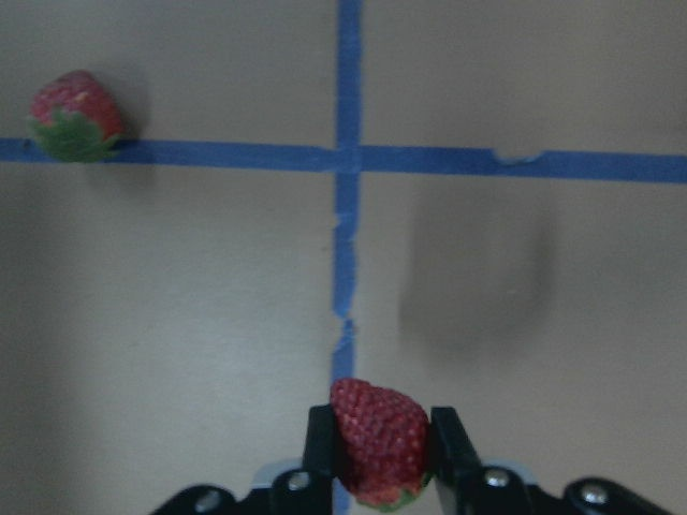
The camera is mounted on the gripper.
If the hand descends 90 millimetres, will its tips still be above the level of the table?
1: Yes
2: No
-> 2
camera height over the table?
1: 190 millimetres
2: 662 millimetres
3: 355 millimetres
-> 1
